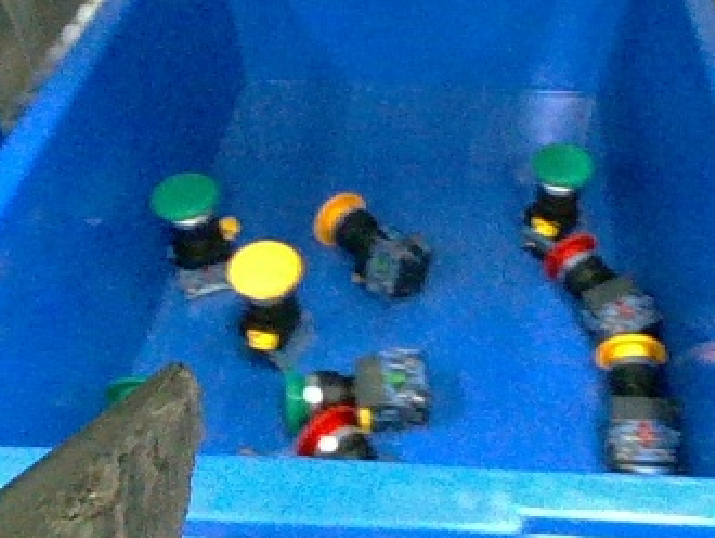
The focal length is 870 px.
sideways move to the yellow cap at (263, 270) ... 12 cm to the left
